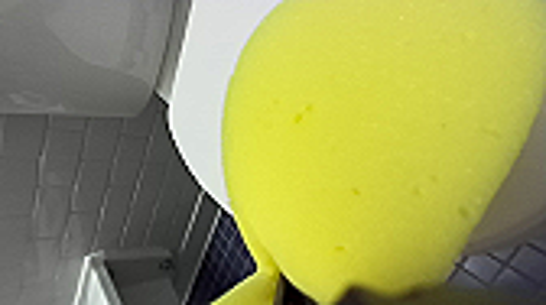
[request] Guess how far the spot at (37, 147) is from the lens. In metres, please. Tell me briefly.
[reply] The depth of the spot at (37, 147) is 0.657 metres.
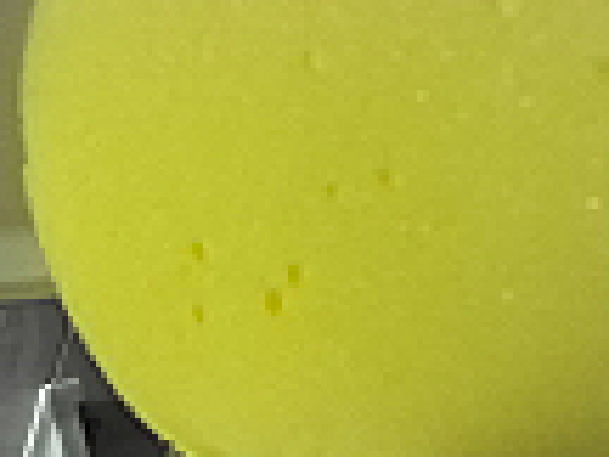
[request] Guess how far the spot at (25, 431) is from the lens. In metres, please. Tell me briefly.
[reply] The depth of the spot at (25, 431) is 0.677 metres.
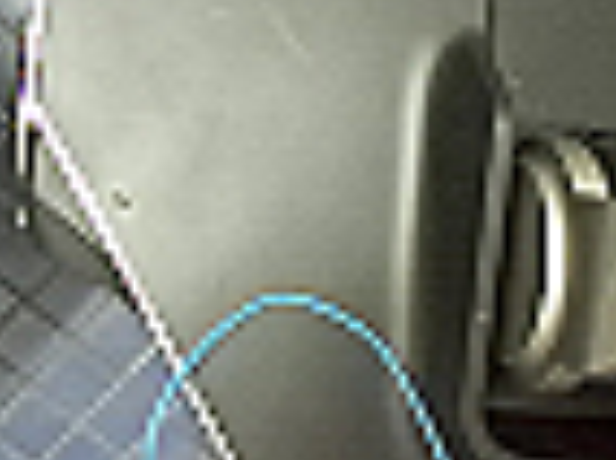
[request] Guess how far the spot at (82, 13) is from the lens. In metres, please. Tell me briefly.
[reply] The depth of the spot at (82, 13) is 0.388 metres.
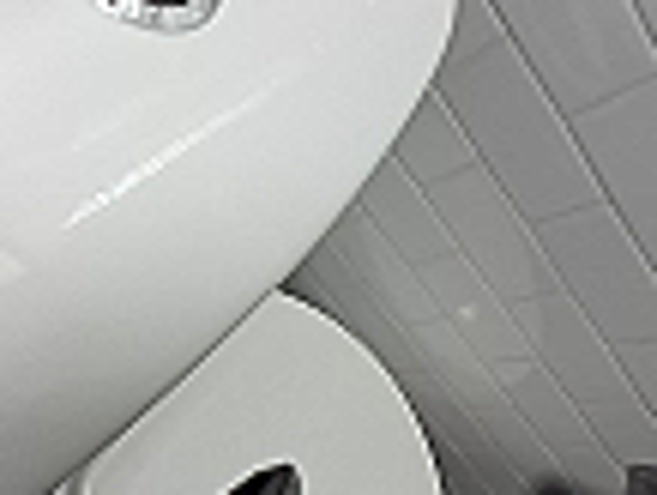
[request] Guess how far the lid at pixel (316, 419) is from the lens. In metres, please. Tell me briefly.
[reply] The depth of the lid at pixel (316, 419) is 0.608 metres.
